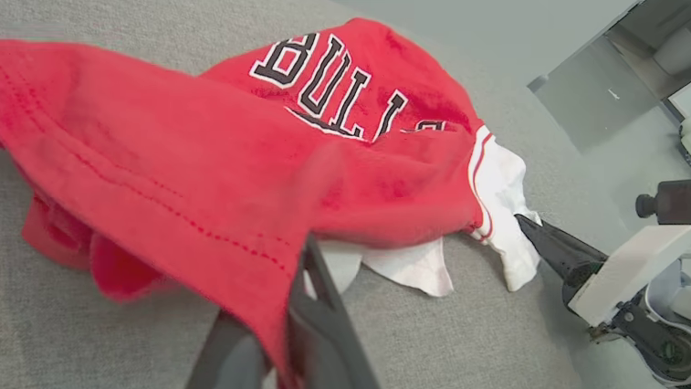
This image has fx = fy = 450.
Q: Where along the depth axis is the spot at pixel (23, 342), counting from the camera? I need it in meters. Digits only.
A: 0.137
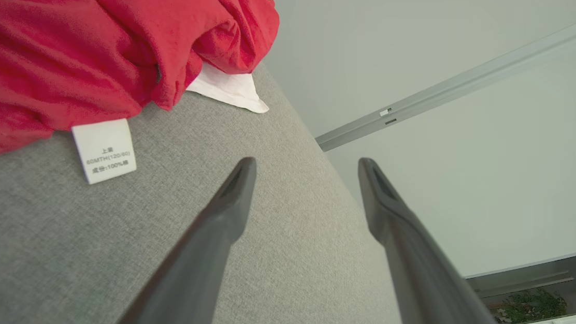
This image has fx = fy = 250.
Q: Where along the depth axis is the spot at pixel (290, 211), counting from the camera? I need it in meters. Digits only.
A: 0.287
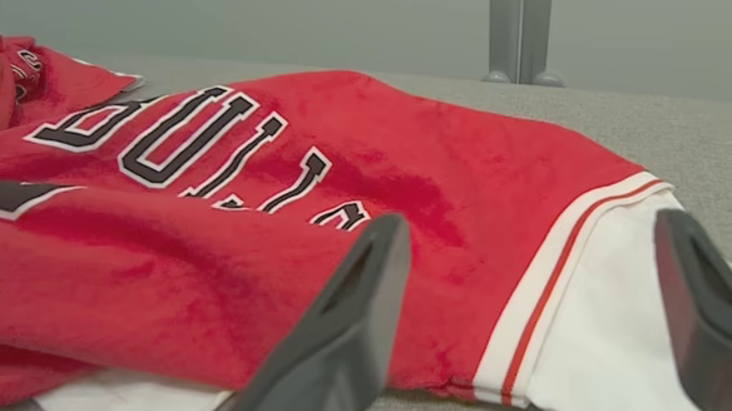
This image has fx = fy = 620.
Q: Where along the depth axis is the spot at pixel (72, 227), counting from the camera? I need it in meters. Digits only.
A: 0.257
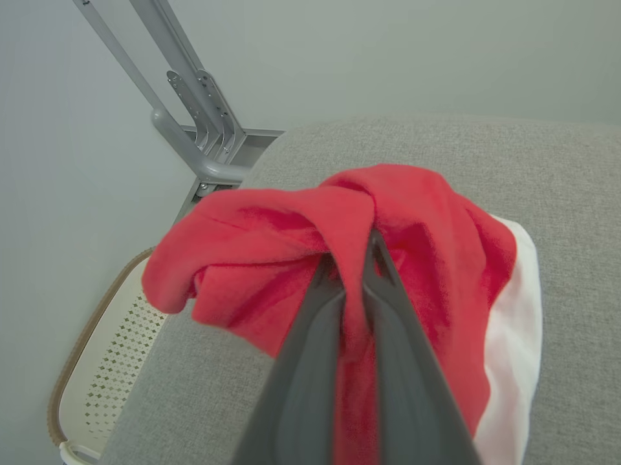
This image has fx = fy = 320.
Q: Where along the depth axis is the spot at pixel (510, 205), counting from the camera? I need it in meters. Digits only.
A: 0.209
